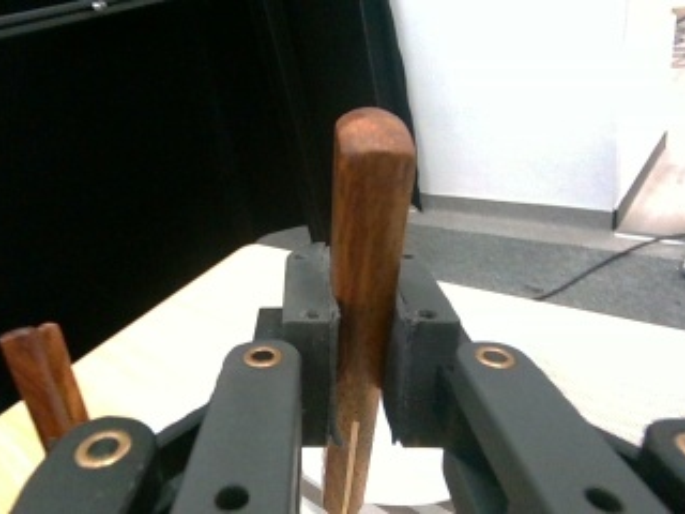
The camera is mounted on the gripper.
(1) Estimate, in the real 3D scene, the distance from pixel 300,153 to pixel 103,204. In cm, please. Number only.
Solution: 67.5
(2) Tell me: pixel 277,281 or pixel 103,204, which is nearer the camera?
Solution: pixel 277,281
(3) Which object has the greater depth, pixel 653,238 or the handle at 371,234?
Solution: pixel 653,238
